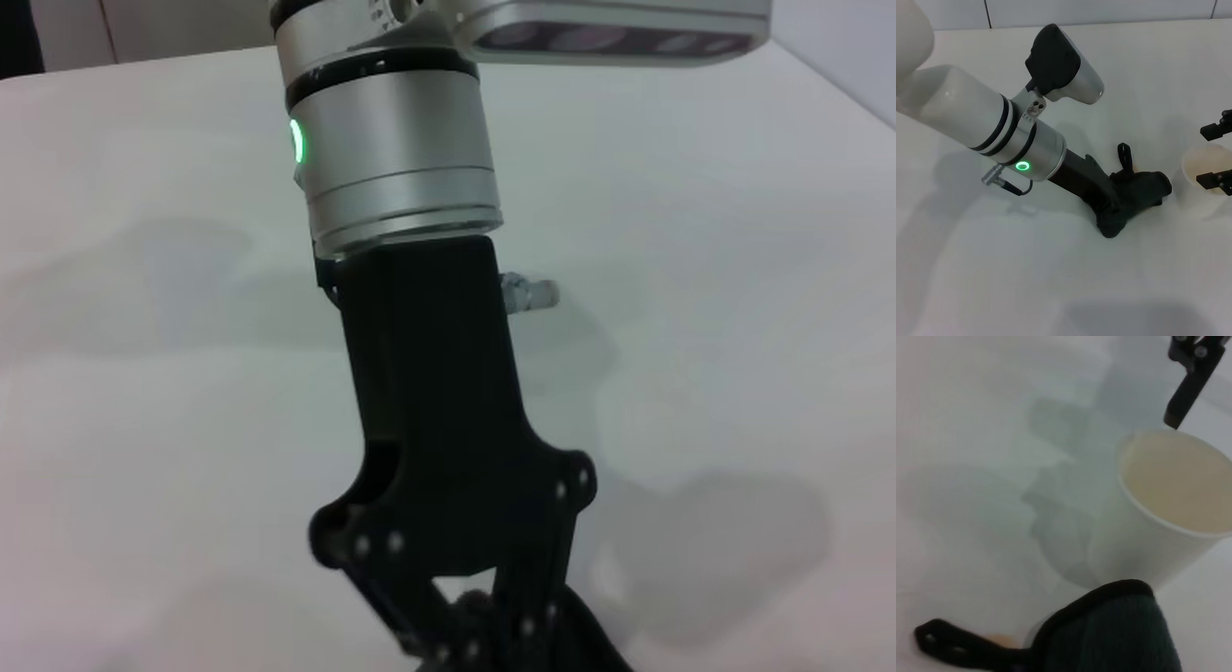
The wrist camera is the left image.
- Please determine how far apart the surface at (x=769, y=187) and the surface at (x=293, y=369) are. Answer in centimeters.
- About 31.1cm.
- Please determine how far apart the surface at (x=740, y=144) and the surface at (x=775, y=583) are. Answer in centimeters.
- About 33.5cm.
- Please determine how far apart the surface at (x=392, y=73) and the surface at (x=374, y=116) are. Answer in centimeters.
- About 1.2cm.
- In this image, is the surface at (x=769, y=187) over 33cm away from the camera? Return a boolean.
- True
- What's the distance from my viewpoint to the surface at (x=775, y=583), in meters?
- About 0.365m.
